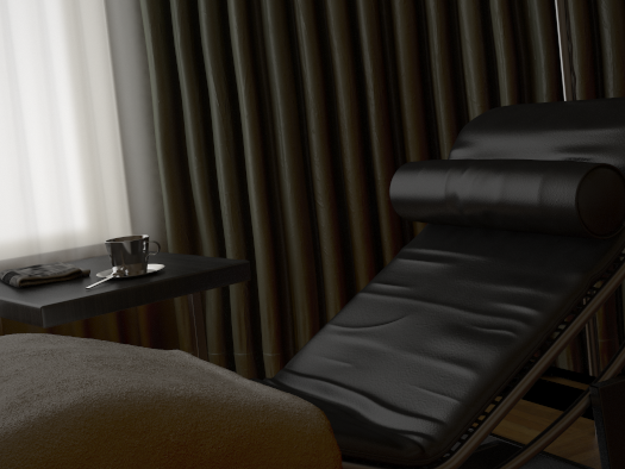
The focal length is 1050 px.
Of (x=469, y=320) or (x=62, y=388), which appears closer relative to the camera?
(x=62, y=388)

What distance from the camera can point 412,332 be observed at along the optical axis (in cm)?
196

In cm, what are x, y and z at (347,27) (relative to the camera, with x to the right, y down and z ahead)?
(10, -60, 303)

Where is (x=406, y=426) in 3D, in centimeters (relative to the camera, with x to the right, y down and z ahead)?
(15, 31, 172)

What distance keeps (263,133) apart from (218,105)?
0.52ft

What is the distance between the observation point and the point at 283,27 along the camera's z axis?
3.05 metres

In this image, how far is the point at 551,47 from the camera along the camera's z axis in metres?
2.87

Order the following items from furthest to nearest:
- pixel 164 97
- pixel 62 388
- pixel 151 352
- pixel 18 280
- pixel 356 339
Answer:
pixel 164 97
pixel 18 280
pixel 356 339
pixel 151 352
pixel 62 388

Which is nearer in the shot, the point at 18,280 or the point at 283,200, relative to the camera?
the point at 18,280

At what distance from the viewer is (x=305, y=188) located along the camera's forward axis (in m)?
3.11

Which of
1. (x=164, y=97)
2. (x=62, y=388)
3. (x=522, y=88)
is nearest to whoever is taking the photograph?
(x=62, y=388)

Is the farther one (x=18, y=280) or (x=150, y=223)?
(x=150, y=223)

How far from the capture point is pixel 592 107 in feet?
6.66

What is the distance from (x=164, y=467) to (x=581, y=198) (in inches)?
32.9

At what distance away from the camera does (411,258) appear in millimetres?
2187

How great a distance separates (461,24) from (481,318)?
136 cm

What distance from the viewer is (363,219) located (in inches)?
122

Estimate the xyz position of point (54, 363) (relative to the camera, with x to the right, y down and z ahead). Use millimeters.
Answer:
(-384, 191, 1576)

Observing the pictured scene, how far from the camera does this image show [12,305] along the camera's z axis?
2148 mm

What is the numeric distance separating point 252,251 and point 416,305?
1.26 metres

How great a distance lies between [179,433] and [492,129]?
1.10 m

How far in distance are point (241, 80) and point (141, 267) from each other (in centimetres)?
96

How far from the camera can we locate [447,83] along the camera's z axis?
302cm
